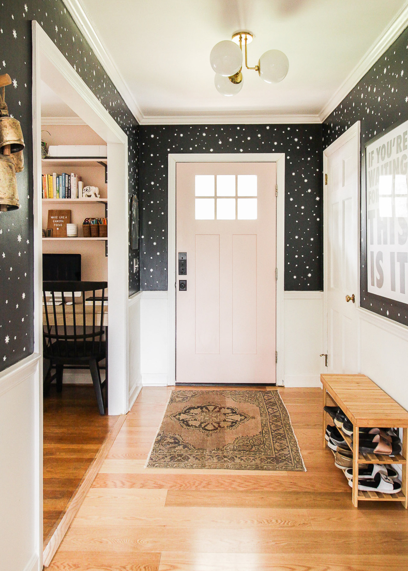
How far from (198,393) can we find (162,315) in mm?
759

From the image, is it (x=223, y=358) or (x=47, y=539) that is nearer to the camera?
(x=47, y=539)

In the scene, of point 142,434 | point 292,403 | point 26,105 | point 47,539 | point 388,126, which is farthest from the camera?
point 292,403

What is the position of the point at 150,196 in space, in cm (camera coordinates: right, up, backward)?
(-49, 82, -375)

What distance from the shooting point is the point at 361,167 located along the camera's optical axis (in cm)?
273

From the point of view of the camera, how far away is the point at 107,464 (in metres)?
2.40

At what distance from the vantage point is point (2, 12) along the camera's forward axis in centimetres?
129

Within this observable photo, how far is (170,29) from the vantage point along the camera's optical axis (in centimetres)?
220

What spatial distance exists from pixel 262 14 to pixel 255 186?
68.8 inches

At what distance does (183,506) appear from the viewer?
202 cm

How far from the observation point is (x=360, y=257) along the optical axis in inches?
110

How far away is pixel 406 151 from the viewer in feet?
6.67

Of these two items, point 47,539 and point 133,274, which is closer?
point 47,539

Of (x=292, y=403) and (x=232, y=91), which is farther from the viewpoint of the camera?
(x=292, y=403)

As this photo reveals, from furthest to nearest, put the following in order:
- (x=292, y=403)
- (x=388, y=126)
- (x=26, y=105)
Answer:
(x=292, y=403) → (x=388, y=126) → (x=26, y=105)

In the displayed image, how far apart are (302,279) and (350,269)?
29.4 inches

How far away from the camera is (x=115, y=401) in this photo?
315 centimetres

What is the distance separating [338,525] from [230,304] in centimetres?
211

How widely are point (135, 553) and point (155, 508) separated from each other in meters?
0.30

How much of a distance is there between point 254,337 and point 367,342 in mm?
1288

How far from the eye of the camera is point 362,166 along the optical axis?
2713mm

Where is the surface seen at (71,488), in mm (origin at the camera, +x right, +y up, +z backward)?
(-687, -1050, -2146)

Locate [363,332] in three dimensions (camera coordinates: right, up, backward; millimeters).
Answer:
(1042, -304, -2718)
